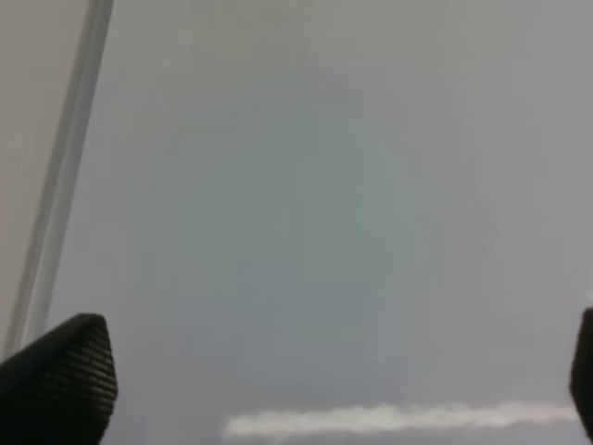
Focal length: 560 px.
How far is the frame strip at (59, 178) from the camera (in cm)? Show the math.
Actual span ≈ 2.3 cm
Edges: (46, 175), (75, 182)
Span in the image = √((75 - 46)² + (182 - 175)²) = 30 px
Distance from the camera = focal length × actual span / span in the image = 560 × 2.3 / 30 = 42.9 cm
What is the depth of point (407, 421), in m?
0.35
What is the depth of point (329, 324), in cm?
37.9
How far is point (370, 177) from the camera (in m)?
0.42
